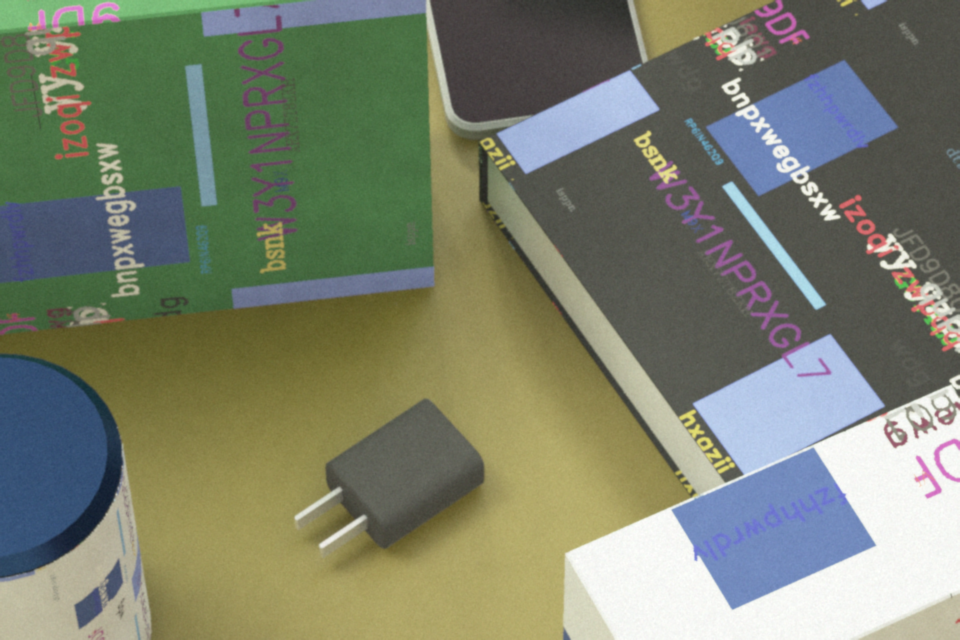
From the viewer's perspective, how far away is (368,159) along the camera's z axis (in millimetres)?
1153

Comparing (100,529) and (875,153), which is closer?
(100,529)

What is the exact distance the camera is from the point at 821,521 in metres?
1.081

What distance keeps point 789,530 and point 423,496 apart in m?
0.130

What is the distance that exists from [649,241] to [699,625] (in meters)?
0.165

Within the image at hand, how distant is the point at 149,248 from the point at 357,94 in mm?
97

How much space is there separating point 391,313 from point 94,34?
17.2 centimetres

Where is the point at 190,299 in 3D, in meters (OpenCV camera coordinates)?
(-0.093, -0.007, 1.204)

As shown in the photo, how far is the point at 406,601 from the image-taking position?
115.3 cm

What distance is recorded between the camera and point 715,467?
44.83 inches

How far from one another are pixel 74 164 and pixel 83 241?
0.041 metres

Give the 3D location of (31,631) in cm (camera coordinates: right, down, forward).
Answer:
(-12.8, 8.9, 106.5)

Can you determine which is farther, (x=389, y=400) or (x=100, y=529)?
(x=389, y=400)

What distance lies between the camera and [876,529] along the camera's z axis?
1080mm

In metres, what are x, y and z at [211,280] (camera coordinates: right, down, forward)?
(-0.086, -0.013, 1.196)

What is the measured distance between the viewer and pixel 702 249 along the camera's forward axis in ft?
3.881

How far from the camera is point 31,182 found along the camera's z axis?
1140 mm

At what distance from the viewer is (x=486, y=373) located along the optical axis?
3.931 feet

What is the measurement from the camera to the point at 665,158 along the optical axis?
3.945 feet

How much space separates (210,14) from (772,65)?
0.223m
